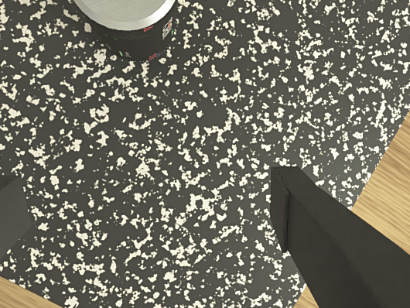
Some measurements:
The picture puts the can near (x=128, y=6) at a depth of 22.7cm.
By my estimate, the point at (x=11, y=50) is 32.3cm from the camera.
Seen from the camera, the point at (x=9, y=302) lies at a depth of 97.2cm.
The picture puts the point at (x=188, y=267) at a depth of 35.4cm.
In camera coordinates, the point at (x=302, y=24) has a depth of 35.4cm.
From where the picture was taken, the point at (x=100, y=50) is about 33.2cm away.
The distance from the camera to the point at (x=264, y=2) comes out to 34.8cm.
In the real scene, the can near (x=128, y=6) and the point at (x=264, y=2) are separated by 17.3cm, point to point.
